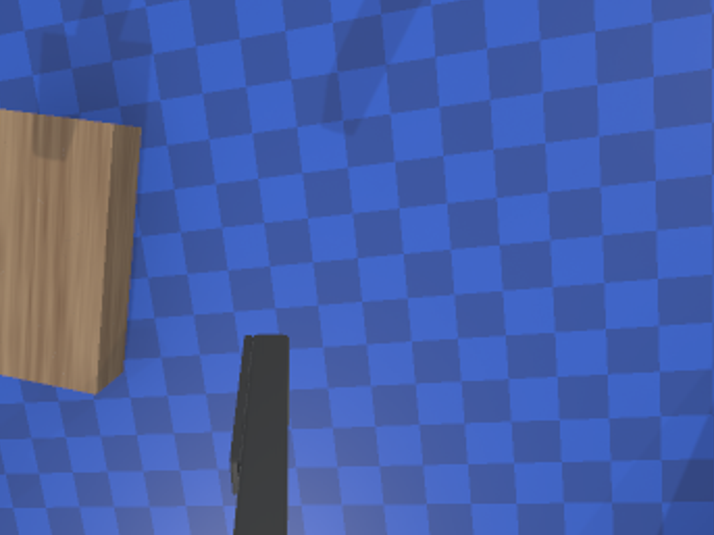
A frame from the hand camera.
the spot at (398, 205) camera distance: 173 mm
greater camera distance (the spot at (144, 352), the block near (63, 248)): the spot at (144, 352)
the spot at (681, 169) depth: 168 mm
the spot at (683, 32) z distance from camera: 161 mm
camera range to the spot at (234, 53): 165 mm
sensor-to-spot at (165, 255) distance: 179 mm
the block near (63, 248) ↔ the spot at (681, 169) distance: 189 mm
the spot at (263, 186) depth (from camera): 173 mm
